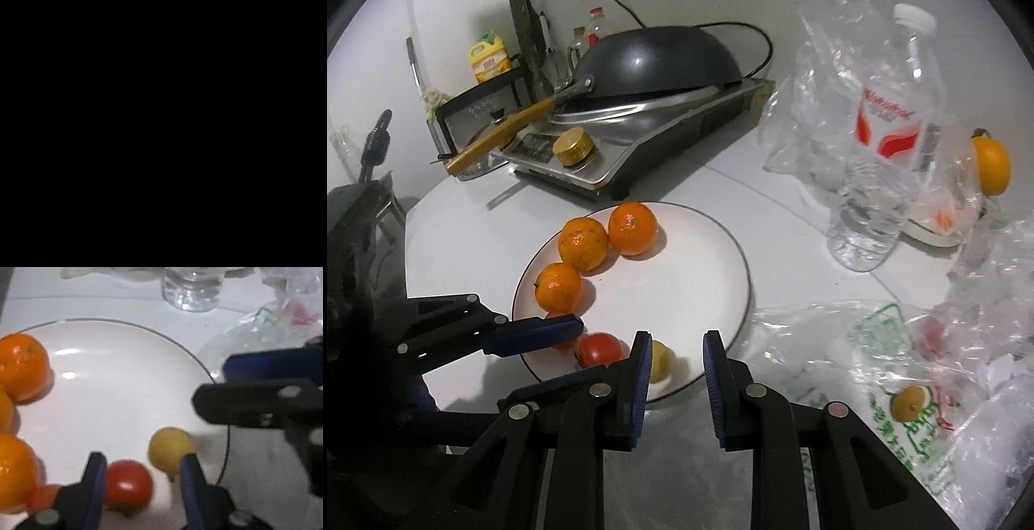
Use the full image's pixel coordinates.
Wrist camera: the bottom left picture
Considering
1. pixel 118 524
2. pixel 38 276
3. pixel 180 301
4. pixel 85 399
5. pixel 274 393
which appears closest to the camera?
pixel 274 393

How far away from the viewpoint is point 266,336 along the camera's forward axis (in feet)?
0.825

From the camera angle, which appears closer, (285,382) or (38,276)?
(285,382)

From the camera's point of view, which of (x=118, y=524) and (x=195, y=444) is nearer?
(x=118, y=524)

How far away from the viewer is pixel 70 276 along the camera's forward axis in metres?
0.333

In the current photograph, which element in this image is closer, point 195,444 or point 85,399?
point 195,444

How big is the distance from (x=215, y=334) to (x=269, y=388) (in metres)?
0.181

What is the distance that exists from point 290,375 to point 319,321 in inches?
6.30

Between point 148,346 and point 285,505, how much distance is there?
0.459 feet

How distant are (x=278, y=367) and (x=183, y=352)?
0.079 meters

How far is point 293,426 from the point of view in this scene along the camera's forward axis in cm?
8.3

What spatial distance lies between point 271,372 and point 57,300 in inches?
9.76

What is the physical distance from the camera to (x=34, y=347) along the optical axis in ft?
0.565

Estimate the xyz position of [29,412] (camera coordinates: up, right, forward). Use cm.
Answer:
(-1.0, -8.6, 17.9)

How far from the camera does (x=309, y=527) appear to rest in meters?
0.147

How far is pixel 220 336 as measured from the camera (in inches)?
9.75

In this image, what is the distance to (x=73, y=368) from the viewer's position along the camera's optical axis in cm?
20.9

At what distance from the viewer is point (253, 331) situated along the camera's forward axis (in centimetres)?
25.0

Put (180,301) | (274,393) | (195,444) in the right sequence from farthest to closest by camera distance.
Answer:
(180,301) > (195,444) > (274,393)

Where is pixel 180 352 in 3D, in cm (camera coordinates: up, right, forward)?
(3.1, 1.3, 19.7)

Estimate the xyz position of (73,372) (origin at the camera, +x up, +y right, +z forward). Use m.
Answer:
(0.019, -0.064, 0.207)

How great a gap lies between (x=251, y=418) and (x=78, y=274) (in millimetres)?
314

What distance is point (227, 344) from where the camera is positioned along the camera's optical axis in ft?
0.774
